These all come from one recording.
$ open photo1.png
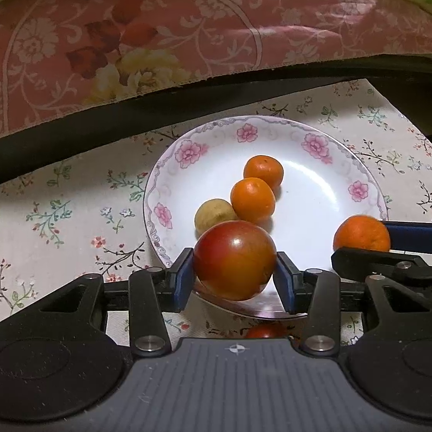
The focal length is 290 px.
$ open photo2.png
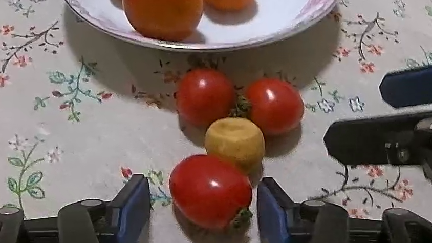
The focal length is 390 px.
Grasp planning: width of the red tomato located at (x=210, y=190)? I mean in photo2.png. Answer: 3.1 cm
